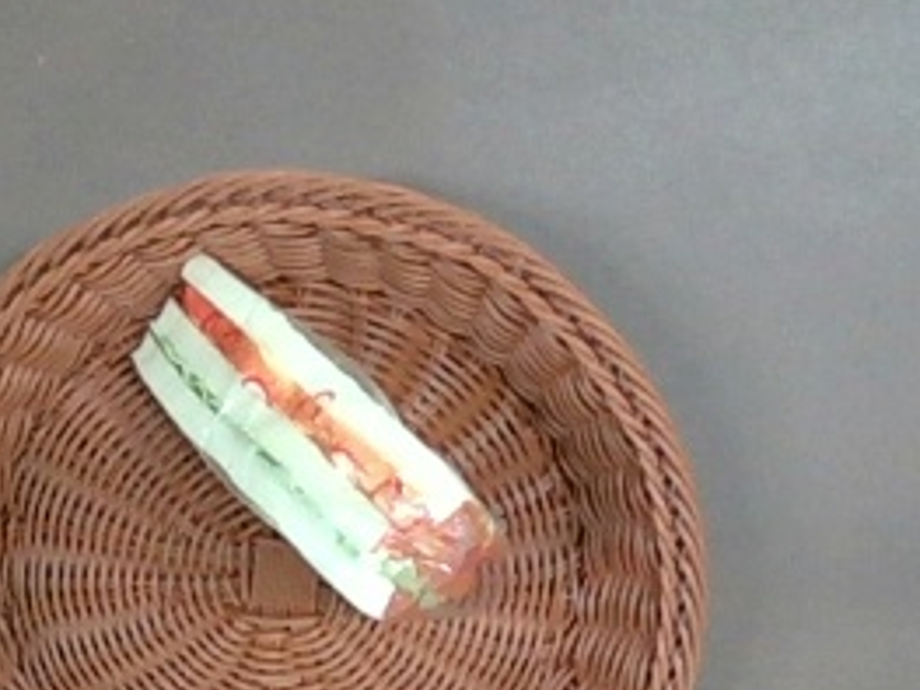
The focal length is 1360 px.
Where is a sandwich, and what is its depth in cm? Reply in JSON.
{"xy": [309, 439], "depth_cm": 41.9}
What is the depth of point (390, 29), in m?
0.486
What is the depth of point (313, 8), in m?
0.485
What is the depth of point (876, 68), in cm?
48.7
